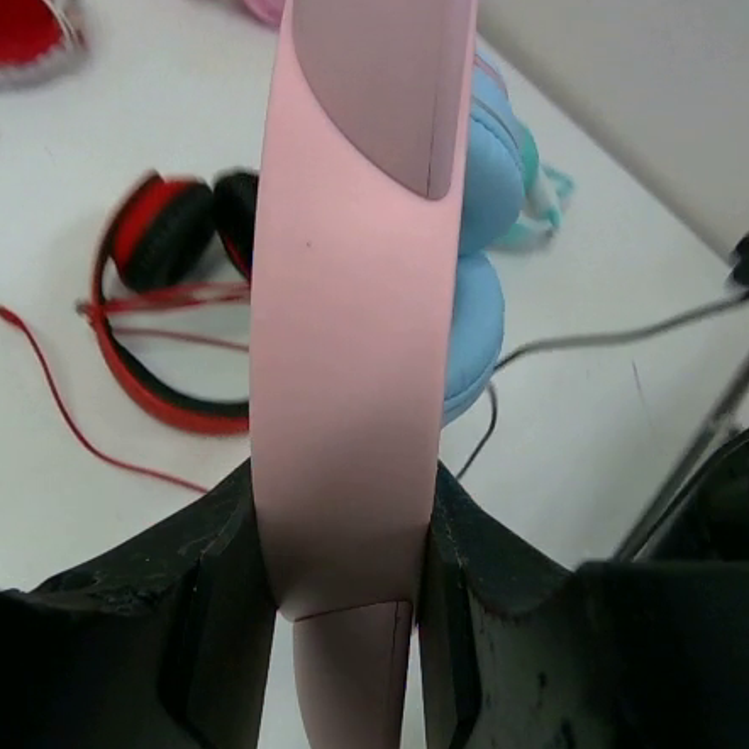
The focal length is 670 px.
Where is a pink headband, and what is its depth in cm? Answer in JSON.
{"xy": [351, 319], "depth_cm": 9.2}
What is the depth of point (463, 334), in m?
0.225
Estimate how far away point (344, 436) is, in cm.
9.8
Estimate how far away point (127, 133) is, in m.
0.532
